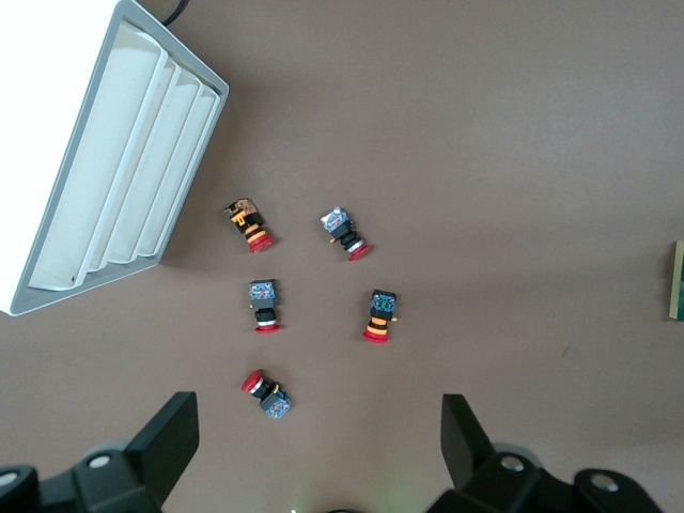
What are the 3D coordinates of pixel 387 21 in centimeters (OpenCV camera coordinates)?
(5.9, -33.7, 57.9)

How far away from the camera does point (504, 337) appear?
65.0 centimetres

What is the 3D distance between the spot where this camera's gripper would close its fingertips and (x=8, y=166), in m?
0.336

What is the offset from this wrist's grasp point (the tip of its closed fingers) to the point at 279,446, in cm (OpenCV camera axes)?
(-9.8, 24.3, 51.6)

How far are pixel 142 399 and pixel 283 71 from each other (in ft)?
1.828

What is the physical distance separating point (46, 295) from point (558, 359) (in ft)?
2.253

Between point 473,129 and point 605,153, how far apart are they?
7.83 inches

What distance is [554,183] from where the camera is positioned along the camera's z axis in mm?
613

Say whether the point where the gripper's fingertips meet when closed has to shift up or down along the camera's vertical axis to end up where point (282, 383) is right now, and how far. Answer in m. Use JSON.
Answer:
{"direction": "down", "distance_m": 0.133}

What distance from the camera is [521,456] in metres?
0.107

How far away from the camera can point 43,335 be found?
652 mm

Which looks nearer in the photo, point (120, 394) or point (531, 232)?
point (531, 232)

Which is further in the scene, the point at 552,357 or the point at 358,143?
the point at 552,357

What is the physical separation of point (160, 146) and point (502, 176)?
46.9cm

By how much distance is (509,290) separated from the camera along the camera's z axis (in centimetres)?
63.8

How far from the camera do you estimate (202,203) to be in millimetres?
619

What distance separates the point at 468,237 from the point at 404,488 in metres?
0.432

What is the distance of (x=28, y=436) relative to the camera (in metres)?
0.679

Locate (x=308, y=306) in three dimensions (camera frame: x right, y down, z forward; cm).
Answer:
(-5.7, 7.0, 64.3)

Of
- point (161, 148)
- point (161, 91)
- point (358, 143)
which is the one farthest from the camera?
point (358, 143)

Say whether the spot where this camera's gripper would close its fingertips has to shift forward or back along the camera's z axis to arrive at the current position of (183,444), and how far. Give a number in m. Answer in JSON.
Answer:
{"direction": "back", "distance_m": 0.026}

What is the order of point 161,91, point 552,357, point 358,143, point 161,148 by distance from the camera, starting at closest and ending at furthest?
point 161,91, point 161,148, point 358,143, point 552,357

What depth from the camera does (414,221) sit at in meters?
0.623

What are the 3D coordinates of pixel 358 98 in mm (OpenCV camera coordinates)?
(19, -234, 596)

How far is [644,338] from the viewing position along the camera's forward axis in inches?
25.60

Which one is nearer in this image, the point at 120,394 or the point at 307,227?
the point at 307,227

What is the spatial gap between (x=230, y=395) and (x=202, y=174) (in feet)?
1.152
